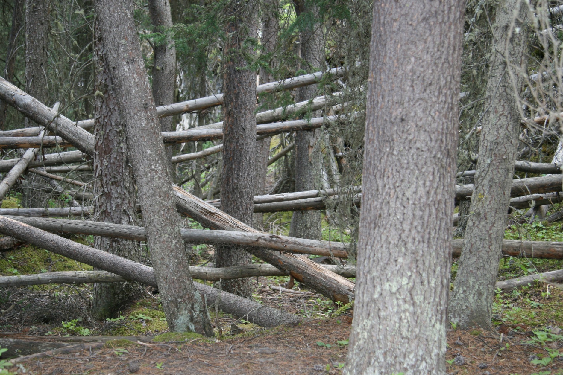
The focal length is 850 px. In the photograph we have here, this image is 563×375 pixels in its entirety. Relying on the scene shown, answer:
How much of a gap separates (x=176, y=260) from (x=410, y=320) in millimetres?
3313

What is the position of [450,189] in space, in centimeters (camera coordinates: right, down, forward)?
(110, 1, 548)

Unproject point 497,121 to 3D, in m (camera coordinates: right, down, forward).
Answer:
(2.08, -0.64, 8.15)

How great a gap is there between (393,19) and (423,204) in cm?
121

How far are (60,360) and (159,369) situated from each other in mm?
810

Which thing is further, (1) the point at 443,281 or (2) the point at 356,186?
(2) the point at 356,186

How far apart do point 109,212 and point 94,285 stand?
4.16 ft

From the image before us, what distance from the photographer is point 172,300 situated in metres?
8.34

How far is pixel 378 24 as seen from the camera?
562 centimetres

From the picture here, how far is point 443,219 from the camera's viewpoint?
17.9ft

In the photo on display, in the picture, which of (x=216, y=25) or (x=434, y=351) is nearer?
(x=434, y=351)

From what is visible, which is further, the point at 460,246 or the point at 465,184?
the point at 465,184

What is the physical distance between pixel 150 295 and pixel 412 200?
797 centimetres

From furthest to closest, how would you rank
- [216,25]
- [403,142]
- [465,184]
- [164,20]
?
[164,20]
[465,184]
[216,25]
[403,142]

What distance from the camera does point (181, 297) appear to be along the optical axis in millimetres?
8345

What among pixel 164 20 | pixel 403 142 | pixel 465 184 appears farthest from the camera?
pixel 164 20

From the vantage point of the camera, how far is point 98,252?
35.0 ft

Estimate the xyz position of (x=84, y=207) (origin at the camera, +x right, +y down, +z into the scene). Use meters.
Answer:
(-3.10, 0.32, 13.31)

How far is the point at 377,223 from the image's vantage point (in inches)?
219

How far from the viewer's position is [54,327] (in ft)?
35.1

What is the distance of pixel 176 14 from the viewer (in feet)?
75.8

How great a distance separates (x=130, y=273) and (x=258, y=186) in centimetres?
981

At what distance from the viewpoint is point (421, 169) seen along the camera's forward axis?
17.6 ft
